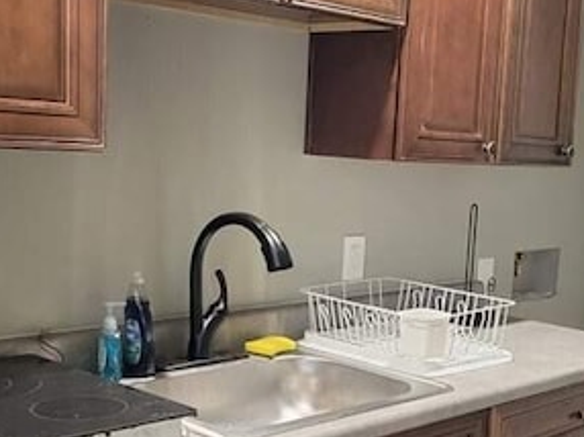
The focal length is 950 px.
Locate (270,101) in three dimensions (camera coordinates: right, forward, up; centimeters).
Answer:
(-5, 233, 28)

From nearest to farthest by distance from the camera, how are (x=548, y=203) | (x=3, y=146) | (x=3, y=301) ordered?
(x=3, y=146) < (x=3, y=301) < (x=548, y=203)

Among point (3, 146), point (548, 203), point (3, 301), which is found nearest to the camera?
point (3, 146)

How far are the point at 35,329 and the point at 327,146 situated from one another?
2.70 feet

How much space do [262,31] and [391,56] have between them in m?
0.31

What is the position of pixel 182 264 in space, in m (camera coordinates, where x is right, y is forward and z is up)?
(-0.24, 2.20, -0.11)

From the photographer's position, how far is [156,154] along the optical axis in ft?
6.96

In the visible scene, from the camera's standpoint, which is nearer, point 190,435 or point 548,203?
point 190,435

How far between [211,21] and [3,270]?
714 mm

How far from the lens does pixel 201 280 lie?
2.15 meters

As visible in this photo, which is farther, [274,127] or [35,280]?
[274,127]

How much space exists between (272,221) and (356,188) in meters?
0.31

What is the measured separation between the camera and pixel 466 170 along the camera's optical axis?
9.45ft

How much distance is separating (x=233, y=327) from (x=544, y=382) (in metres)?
0.73

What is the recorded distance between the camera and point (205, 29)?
85.4 inches

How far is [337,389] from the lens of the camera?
2151 mm

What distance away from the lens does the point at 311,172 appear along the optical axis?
244 cm

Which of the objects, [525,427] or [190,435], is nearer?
[190,435]

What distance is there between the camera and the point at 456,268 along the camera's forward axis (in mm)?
2896

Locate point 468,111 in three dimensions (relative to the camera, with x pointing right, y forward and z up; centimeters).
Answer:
(44, 233, 26)

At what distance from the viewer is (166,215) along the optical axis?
7.07 ft

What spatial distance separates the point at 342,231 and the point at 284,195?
0.23 meters

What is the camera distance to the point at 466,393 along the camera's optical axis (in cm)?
197
